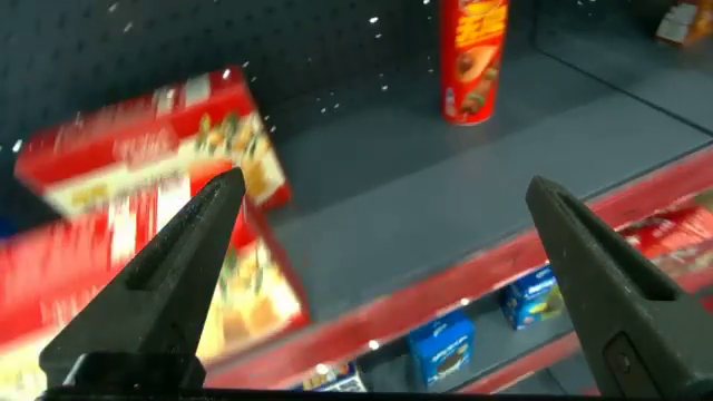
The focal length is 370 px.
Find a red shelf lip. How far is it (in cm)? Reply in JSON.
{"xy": [330, 343], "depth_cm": 32.4}
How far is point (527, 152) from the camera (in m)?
0.42
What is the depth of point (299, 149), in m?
0.49
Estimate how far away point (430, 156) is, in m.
0.44
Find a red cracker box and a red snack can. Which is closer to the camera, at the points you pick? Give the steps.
Red cracker box: at (184, 128), depth ≈ 32.4 cm
Red snack can: at (474, 18), depth ≈ 37.5 cm
Compare the depths: 32.4 < 37.5
Closer: red cracker box
